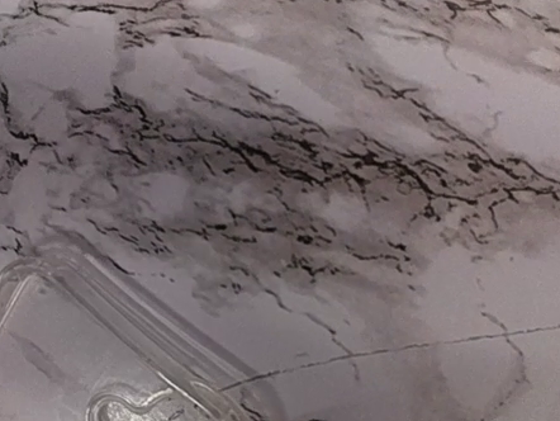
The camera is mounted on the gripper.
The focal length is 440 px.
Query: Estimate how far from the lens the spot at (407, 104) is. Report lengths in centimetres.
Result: 10.1
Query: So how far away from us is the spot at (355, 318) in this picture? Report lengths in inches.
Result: 3.7
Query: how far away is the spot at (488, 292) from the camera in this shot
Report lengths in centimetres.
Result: 9.4
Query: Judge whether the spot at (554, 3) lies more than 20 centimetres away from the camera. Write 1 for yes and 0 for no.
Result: 0
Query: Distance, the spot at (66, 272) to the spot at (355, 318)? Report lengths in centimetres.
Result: 7.1
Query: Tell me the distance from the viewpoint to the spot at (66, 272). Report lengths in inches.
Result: 3.9
